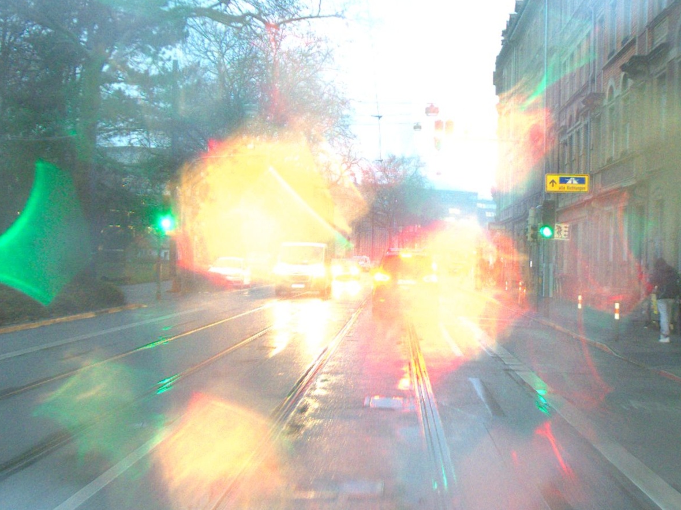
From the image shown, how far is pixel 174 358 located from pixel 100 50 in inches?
510

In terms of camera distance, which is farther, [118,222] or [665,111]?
[118,222]

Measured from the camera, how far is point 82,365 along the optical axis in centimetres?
1346

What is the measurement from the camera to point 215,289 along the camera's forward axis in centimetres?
3991

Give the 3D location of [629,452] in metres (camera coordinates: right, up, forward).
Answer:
(2.43, -1.59, 7.64)

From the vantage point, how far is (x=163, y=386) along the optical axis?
36.4ft

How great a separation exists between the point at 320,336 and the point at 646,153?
554 inches

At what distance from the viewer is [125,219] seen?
173 ft

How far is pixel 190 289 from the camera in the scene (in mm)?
39083

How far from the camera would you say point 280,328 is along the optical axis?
20.5 meters

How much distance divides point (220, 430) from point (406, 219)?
16590 mm

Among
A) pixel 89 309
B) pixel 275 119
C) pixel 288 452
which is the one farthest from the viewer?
pixel 275 119

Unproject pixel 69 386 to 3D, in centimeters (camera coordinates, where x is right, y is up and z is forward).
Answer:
(-305, -142, 1085)

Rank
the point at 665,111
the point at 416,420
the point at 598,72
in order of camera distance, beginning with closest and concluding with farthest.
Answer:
the point at 416,420 < the point at 665,111 < the point at 598,72

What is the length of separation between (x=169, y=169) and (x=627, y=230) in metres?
26.6

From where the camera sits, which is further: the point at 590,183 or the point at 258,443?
the point at 590,183

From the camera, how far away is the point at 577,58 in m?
36.9

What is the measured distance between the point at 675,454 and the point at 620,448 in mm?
457

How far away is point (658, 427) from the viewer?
894cm

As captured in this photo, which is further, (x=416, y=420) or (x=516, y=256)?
(x=516, y=256)

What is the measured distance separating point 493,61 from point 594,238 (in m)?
8.41

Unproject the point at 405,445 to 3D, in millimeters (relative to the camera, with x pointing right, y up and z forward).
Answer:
(546, -1540, 7856)

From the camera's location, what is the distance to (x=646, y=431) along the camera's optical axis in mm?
8628
